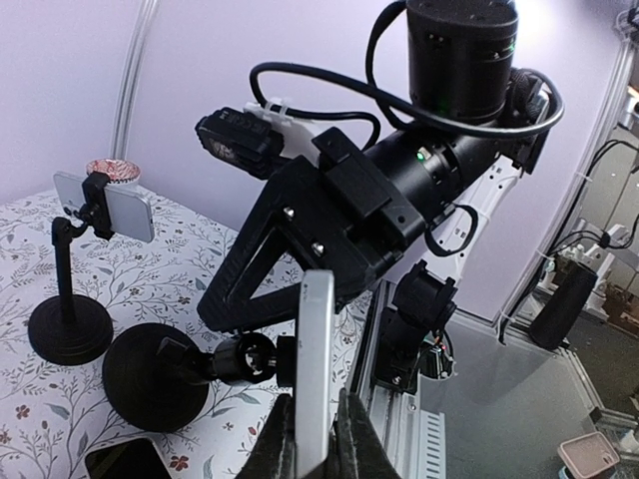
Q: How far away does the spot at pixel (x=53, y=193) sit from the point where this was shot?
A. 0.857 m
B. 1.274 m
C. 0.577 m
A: C. 0.577 m
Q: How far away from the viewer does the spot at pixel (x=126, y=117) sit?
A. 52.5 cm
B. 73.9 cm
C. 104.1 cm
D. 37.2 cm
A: B. 73.9 cm
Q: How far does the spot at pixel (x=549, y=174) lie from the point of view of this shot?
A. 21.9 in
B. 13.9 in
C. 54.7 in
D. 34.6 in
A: A. 21.9 in
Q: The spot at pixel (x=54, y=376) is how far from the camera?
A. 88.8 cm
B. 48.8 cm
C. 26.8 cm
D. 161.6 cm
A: C. 26.8 cm
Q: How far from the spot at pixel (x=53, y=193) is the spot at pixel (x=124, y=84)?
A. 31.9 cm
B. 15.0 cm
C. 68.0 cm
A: A. 31.9 cm
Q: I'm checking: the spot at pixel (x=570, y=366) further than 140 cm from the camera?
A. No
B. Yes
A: A. No
